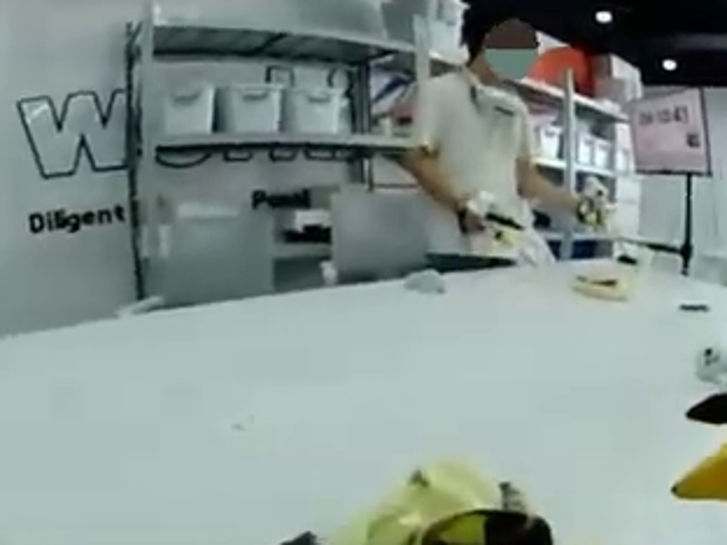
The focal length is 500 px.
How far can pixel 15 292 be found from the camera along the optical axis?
6.907 ft

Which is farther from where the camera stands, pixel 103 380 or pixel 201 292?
pixel 201 292

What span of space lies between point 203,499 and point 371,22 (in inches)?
137.49

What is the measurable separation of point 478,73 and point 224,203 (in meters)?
1.669

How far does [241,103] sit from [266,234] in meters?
0.670

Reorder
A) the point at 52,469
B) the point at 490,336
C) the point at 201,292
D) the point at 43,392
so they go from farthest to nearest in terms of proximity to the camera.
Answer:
the point at 201,292 > the point at 490,336 > the point at 43,392 > the point at 52,469

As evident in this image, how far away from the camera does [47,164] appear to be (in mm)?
2161

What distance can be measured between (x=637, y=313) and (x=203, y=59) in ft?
8.290

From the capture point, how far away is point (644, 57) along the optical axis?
4898 millimetres

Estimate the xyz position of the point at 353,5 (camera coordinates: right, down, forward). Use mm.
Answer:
(-5, -1887, 3134)

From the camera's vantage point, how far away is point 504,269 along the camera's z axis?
1647mm

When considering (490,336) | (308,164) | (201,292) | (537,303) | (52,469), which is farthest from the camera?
(308,164)

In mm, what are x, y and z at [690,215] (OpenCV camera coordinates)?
(1522, -316, 1915)

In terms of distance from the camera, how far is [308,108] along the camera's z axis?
2357 millimetres

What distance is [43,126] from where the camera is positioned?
2.118 m

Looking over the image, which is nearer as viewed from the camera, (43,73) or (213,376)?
(213,376)

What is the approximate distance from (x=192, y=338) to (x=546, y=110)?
3.826 m

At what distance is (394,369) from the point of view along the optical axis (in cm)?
72.2

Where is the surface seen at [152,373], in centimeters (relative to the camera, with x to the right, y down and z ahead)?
(-31.4, 14.8, 68.0)

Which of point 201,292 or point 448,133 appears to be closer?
point 448,133

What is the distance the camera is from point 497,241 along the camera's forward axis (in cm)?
168.6

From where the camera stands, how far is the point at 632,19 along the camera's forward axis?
171.15 inches

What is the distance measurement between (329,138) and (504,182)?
1.007 metres
